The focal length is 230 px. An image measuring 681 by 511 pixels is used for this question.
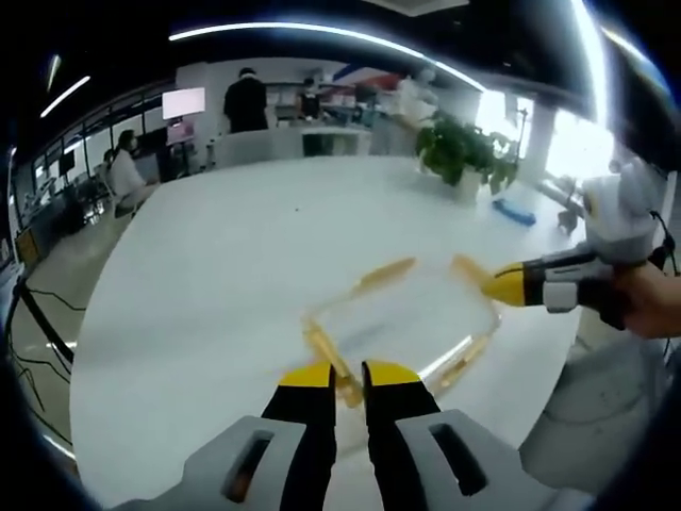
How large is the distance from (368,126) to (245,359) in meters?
4.124

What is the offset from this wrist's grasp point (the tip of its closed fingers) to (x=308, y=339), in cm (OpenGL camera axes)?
(-4.2, -4.3, -12.1)

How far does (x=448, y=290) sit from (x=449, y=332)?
0.086 metres

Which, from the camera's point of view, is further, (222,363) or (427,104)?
(427,104)

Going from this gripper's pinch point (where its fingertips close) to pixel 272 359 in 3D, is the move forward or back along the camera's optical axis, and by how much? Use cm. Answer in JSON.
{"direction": "forward", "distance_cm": 9.5}

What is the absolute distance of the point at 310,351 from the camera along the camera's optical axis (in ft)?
0.760

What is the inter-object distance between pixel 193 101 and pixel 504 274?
290.5cm

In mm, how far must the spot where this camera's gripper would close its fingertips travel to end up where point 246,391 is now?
143

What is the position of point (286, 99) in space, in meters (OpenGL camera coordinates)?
(-1.131, 2.963, -3.386)

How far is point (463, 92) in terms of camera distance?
349.5 cm

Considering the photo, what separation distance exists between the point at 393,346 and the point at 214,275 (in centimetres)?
28.4

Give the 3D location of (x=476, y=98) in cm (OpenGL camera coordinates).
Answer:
(281.8, 346.2, -340.6)

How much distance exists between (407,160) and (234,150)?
0.935 metres

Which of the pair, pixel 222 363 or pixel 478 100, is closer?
pixel 222 363

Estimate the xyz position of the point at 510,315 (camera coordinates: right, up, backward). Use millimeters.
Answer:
(258, -92, -281)

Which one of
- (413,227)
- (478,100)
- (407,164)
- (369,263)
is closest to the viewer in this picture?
(369,263)

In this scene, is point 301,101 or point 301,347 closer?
point 301,347

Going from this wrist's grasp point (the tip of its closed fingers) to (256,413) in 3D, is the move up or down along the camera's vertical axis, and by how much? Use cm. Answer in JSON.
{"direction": "down", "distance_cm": 9.8}

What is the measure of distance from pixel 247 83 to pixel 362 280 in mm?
2217

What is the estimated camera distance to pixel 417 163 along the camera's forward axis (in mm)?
1167

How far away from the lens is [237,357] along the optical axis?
8.40 inches

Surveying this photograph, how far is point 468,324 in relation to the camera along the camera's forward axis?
27.1 centimetres

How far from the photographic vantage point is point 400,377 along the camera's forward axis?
0.280 feet

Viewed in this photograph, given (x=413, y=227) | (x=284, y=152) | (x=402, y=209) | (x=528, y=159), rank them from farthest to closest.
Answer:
(x=528, y=159)
(x=284, y=152)
(x=402, y=209)
(x=413, y=227)

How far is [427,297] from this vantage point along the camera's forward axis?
0.311 m

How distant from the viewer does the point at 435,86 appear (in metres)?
3.789

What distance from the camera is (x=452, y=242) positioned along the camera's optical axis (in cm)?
45.1
